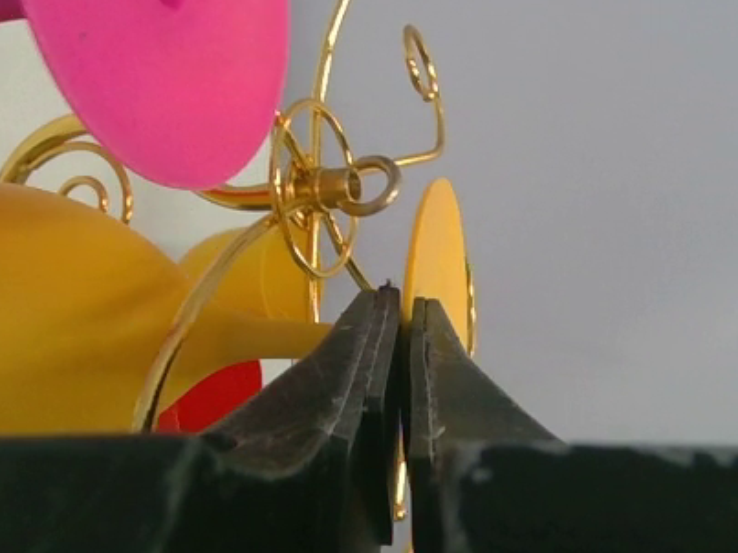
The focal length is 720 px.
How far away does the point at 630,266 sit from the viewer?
2.466 feet

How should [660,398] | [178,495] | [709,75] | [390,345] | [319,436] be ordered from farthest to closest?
1. [660,398]
2. [709,75]
3. [390,345]
4. [319,436]
5. [178,495]

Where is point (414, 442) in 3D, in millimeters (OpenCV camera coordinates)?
(5, 18, 78)

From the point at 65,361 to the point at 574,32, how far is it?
0.727 meters

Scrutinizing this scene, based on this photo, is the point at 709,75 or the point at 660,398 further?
the point at 660,398

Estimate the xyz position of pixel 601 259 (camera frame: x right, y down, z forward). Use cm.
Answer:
(25.3, -1.9, 76.2)

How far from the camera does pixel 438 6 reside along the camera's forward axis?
2.601 feet

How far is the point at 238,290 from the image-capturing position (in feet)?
1.606

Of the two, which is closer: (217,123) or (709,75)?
(217,123)

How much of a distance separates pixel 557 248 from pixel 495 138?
0.462ft

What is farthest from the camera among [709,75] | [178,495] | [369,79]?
[369,79]

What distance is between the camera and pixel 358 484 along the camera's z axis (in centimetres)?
7.1

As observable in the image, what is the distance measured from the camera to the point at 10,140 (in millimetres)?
506

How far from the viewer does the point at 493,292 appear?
31.95 inches

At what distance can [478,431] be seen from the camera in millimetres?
79

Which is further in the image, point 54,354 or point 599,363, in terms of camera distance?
point 599,363

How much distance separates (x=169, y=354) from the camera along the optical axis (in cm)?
13.5

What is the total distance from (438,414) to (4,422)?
0.248 ft

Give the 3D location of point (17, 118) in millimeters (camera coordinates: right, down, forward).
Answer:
(-243, -111, 511)

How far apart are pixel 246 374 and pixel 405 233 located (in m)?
0.404

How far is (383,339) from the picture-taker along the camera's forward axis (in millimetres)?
114

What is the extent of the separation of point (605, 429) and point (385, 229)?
0.336 meters

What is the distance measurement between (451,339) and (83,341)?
2.47 inches
